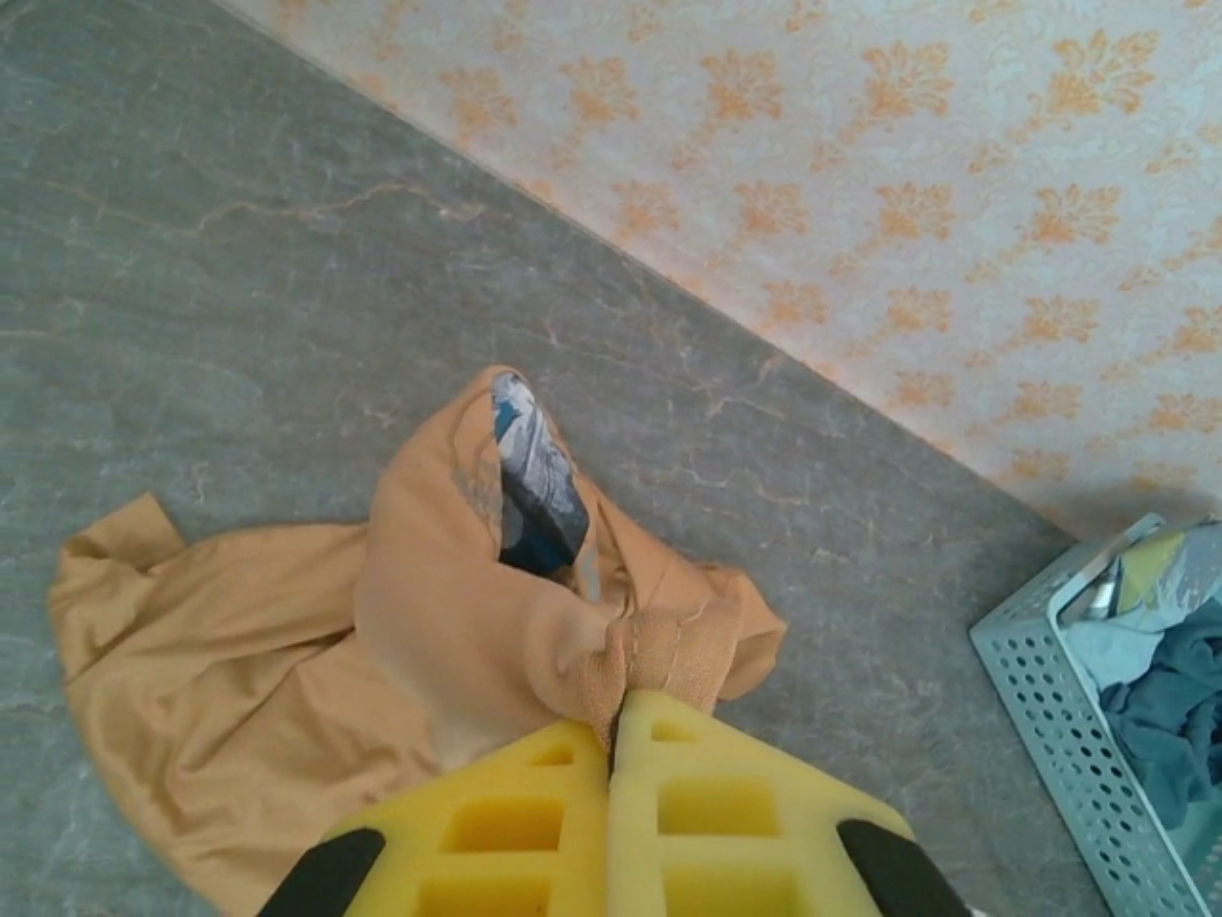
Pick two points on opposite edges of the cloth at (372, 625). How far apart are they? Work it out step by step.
True size ~ 29.8 cm
Endpoints: (90, 752), (624, 514)
Size in the image = sqrt((624 - 90)**2 + (752 - 514)**2) = 585 px
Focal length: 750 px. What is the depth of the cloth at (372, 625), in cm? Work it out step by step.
Distance = focal length * true size / size in the image = 750 * 29.8 / 585 = 38.2 cm
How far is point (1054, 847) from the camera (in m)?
0.59
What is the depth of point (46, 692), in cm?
35.3
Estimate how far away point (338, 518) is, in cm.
43.5
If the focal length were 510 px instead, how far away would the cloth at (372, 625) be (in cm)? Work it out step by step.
Distance = focal length * true size / size in the image = 510 * 29.8 / 585 = 26.0 cm
